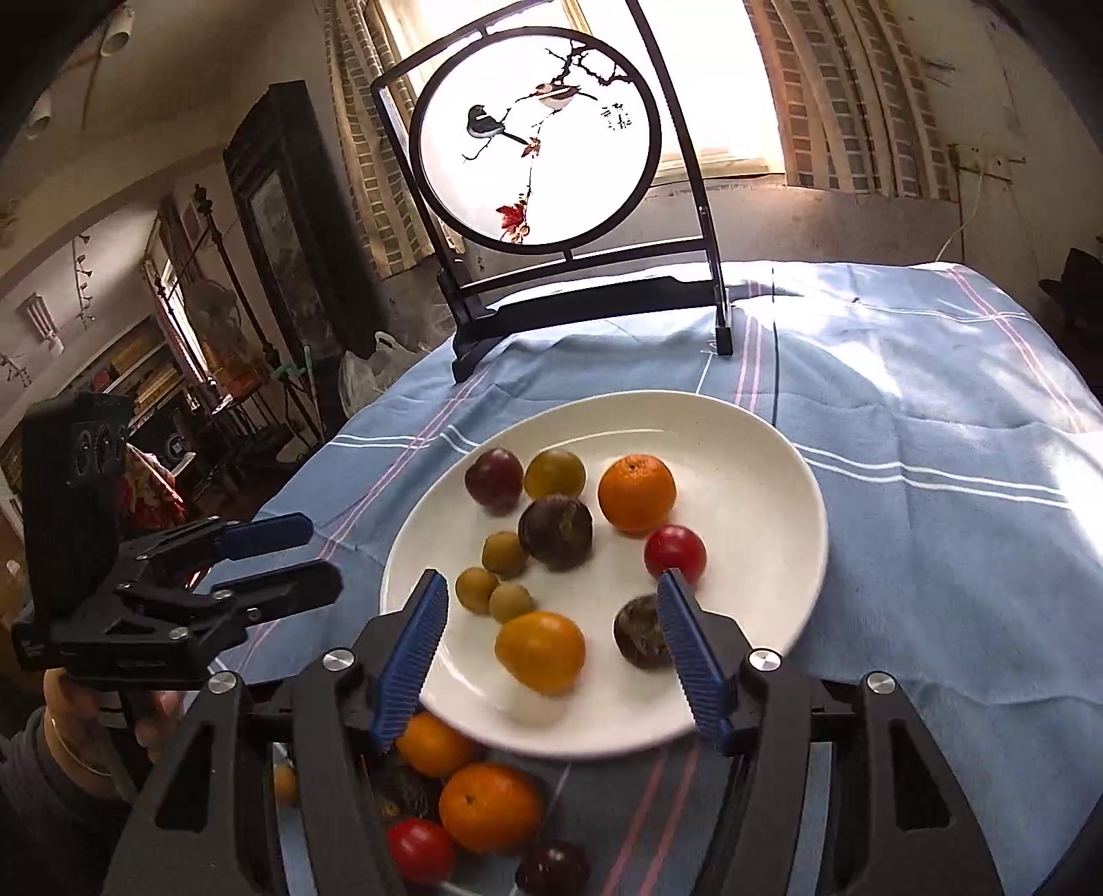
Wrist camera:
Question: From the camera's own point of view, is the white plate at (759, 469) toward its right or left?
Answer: Right

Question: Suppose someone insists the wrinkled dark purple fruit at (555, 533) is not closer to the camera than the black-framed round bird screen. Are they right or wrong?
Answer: Wrong

